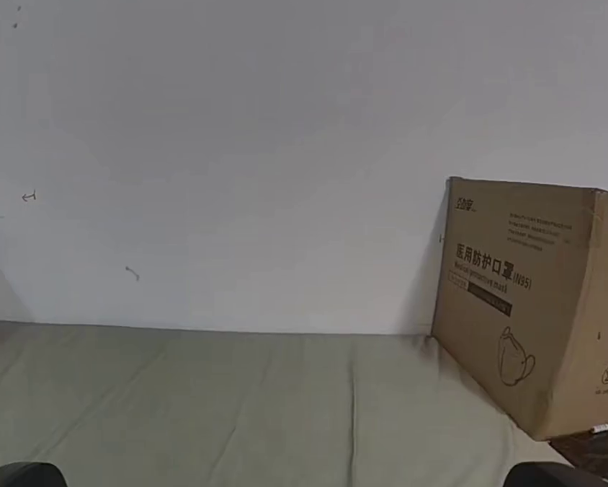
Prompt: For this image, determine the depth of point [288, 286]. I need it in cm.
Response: 116.9 centimetres

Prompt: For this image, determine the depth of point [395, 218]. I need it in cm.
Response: 117.9 centimetres

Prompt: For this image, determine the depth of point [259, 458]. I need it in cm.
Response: 59.4 centimetres

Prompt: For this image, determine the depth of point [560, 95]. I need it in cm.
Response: 114.5 centimetres

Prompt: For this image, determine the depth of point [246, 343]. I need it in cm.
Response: 106.8 centimetres

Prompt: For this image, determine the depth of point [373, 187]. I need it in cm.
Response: 115.6 centimetres

